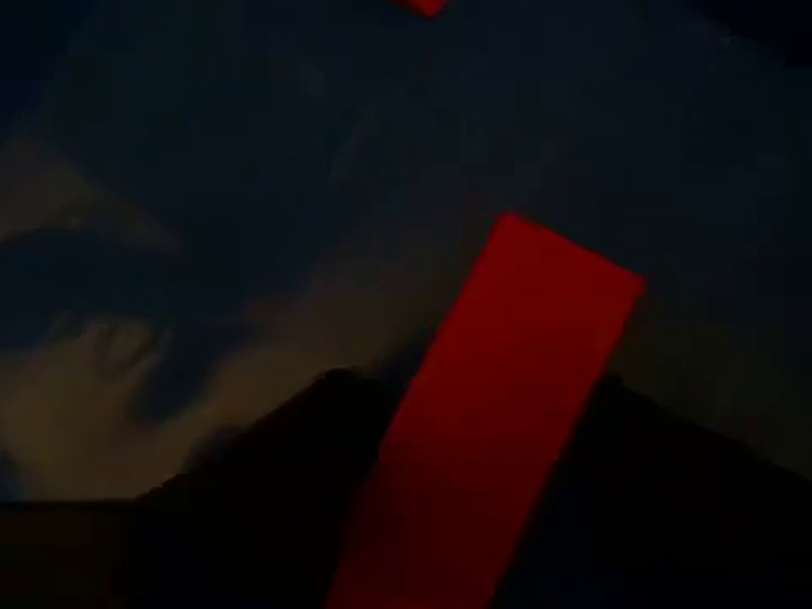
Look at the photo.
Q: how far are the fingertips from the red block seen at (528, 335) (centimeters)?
1.9cm
